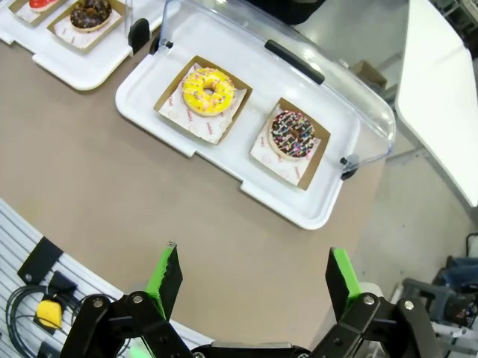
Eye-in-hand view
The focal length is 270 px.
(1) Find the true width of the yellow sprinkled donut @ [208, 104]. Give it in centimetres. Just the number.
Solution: 9.3
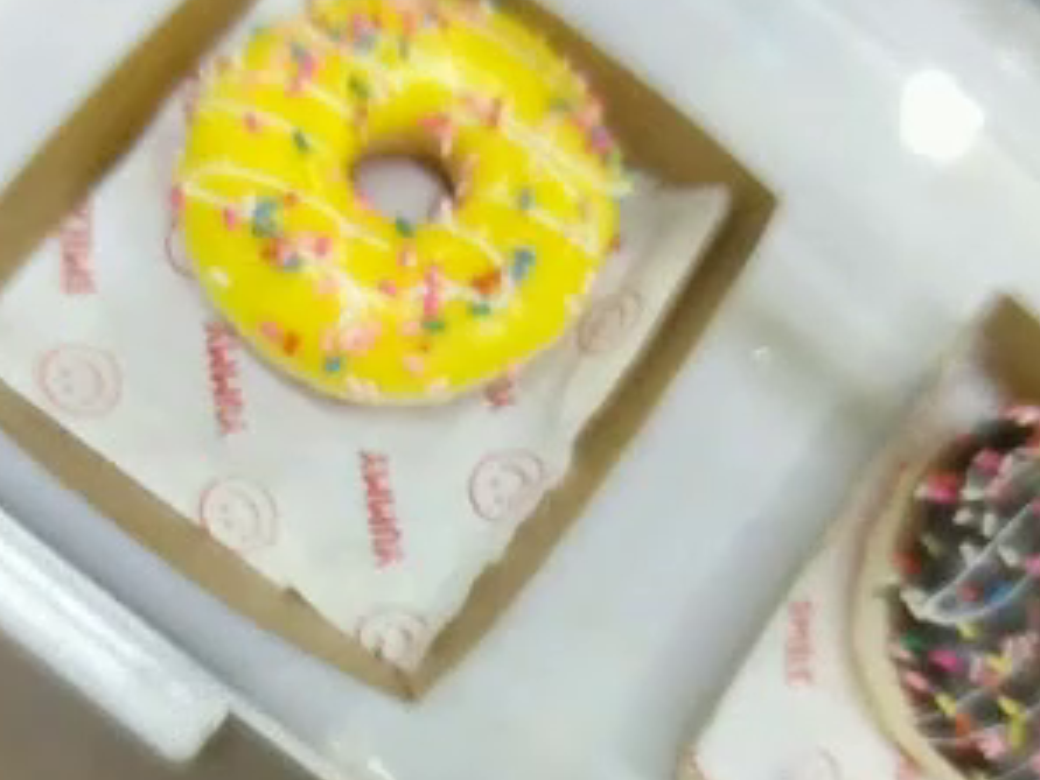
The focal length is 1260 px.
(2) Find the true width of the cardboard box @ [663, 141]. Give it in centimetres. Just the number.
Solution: 13.6
